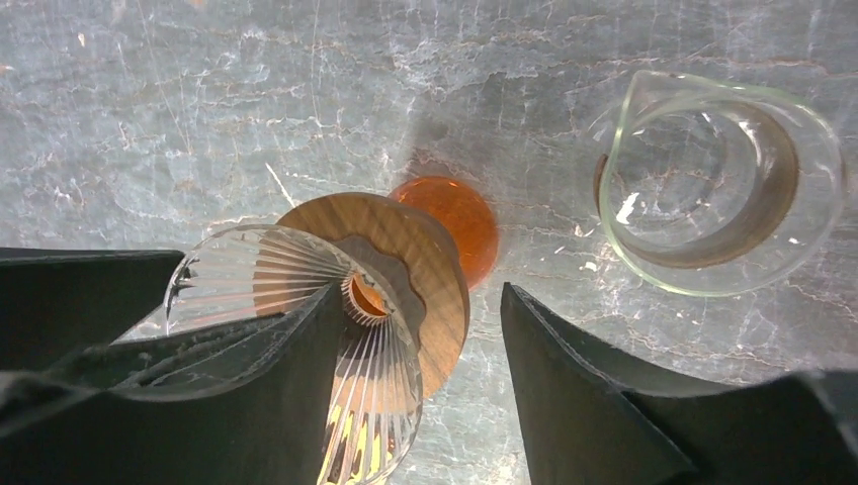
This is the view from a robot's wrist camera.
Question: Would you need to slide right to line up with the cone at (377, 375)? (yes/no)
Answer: no

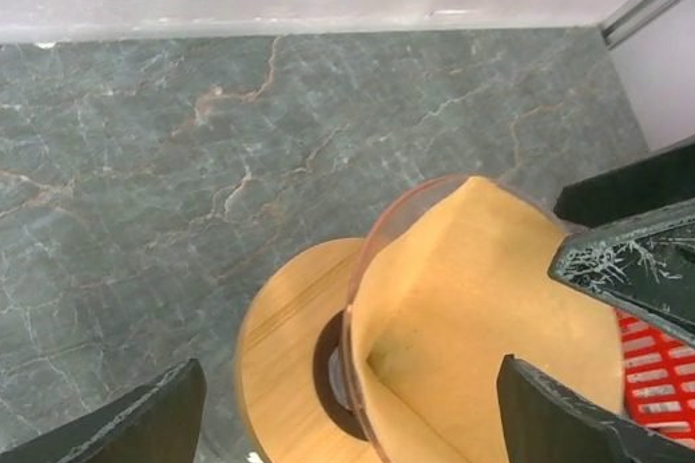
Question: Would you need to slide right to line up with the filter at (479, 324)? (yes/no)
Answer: yes

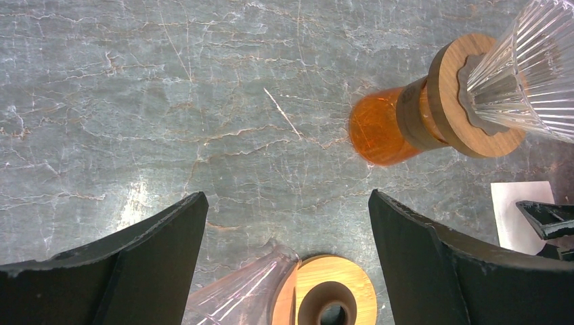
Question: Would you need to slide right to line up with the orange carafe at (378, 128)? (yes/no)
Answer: yes

